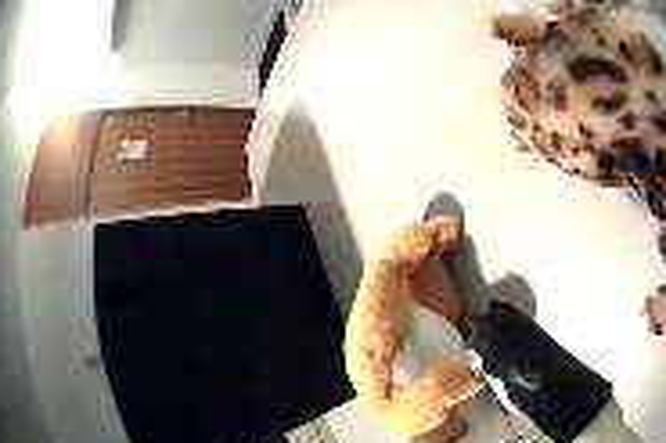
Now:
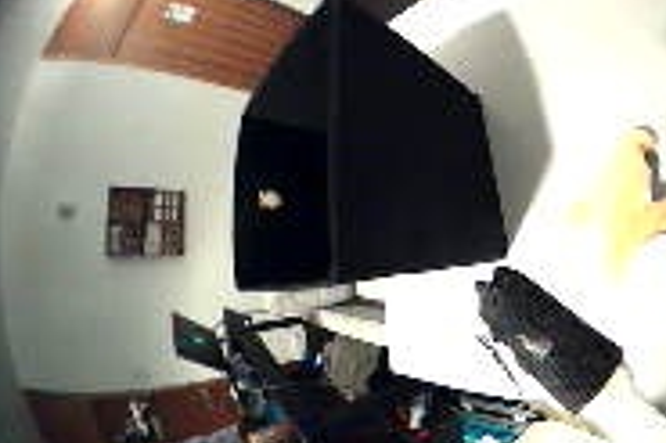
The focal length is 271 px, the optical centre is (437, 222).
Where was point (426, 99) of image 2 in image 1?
[202, 274]
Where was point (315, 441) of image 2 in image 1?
out of view
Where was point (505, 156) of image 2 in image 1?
[338, 272]
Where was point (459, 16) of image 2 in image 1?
[280, 110]
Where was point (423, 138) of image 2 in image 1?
[200, 326]
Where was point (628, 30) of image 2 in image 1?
[395, 42]
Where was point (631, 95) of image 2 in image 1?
[416, 148]
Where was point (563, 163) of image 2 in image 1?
hidden
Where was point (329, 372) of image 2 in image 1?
out of view
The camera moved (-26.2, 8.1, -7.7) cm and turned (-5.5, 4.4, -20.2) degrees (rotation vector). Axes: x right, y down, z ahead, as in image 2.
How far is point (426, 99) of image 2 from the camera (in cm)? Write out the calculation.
Match in image 1: (202, 274)
Lens distortion: too large to triangulate
Depth by eye ≈ 29.1 cm
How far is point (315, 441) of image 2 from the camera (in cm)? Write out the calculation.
Match in image 1: out of view, so can't triangulate
Depth by eye ≈ 62.3 cm
